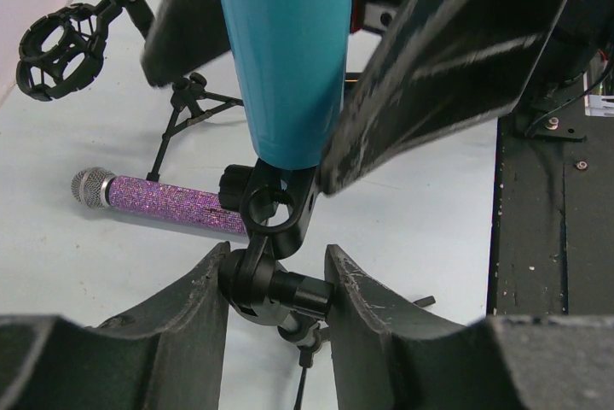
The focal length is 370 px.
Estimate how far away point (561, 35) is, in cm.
37.1
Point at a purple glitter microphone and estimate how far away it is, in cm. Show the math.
Pixel: (160, 201)
Edge pixels: (156, 218), (162, 183)
Size in the image = sqrt((162 - 156)^2 + (218 - 183)^2) = 36 px
Actual size ≈ 4.0 cm
Depth = focal length * actual size / size in the image = 370 * 4.0 / 36 = 41.1 cm
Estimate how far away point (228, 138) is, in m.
0.474
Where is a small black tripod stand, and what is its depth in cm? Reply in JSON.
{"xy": [188, 87], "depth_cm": 42.8}
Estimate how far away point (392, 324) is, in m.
0.070
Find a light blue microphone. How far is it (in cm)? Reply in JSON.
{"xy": [288, 33], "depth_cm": 8.9}
